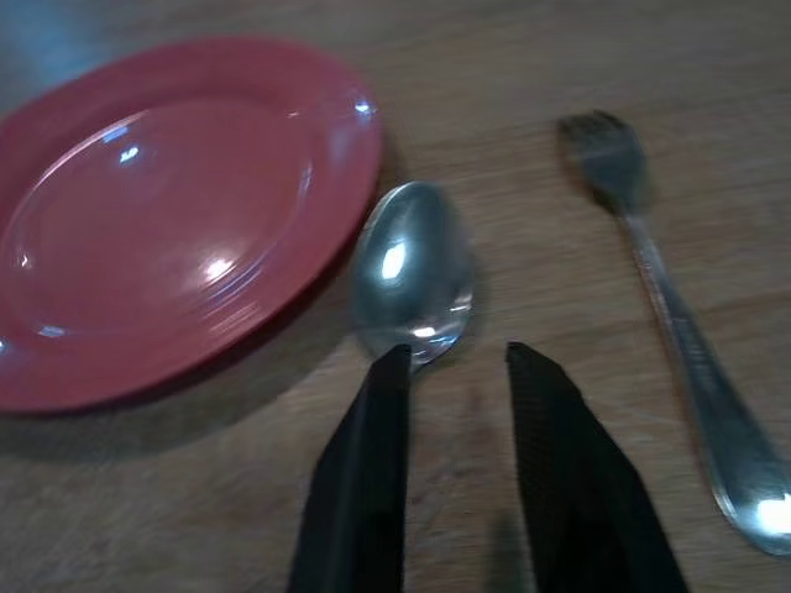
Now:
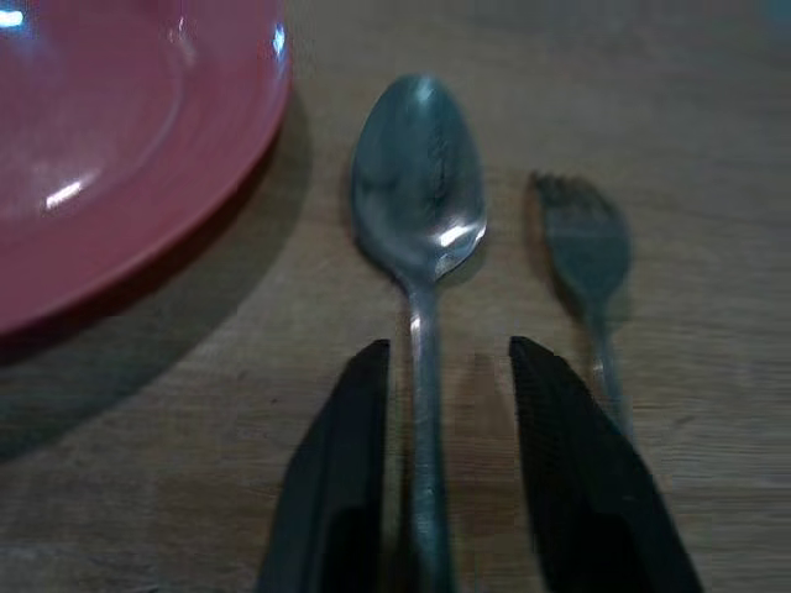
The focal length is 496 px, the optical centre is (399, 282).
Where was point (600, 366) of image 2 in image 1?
[640, 241]
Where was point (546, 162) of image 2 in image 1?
[566, 106]
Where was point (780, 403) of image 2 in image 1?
out of view
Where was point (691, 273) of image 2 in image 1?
[706, 153]
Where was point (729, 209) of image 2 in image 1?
[736, 90]
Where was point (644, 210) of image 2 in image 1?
[656, 117]
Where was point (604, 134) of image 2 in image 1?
[611, 66]
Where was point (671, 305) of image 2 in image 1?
[692, 182]
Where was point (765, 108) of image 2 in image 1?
out of view
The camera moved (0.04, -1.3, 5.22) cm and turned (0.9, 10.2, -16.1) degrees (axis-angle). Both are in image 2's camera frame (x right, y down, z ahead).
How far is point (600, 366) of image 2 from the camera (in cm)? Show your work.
Same point in image 1: (640, 241)
Lens distortion: small
Without the rotation = (640, 241) rotated by (-0.9, -10.2, 16.1) degrees = (540, 303)
Disparity in y = 303 - 366 = -63 px
Pixels from centre = 303 - 282 = 21 px
Depth = (focal length · move down - pixels from centre · move ahead) / disparity = (496 · (-1.3) - 21 · 5.22) / (-63) = (-644.8 - 109.62) / (-63) = -754.42 / (-63) = 12.0 cm
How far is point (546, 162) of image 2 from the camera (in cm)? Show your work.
Same point in image 1: (566, 106)
Lens distortion: small
Without the rotation = (566, 106) rotated by (-0.9, -10.2, 16.1) degrees = (511, 161)
Disparity in x = 511 - 546 = -35 px
Pixels from centre = 511 - 399 = 112 px
Depth = (focal length · move right - pixels from centre · move ahead) / disparity = (496 · 0.04 - 112 · 5.22) / (-35) = (19.84 - 584.64) / (-35) = -564.8 / (-35) = 16.1 cm
